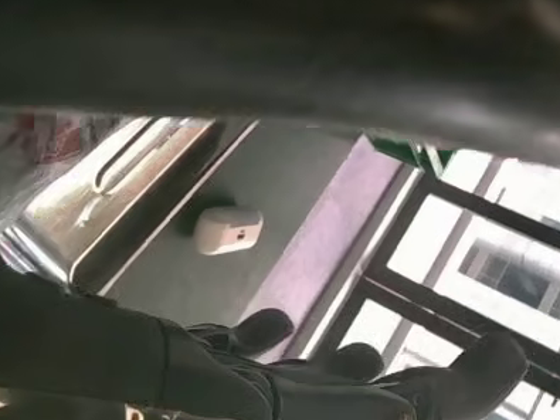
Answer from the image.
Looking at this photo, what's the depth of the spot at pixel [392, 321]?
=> around 2.8 meters
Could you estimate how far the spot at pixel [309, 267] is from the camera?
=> around 2.5 meters
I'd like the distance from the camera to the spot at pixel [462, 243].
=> around 2.9 meters
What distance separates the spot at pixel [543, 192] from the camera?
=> around 2.8 meters
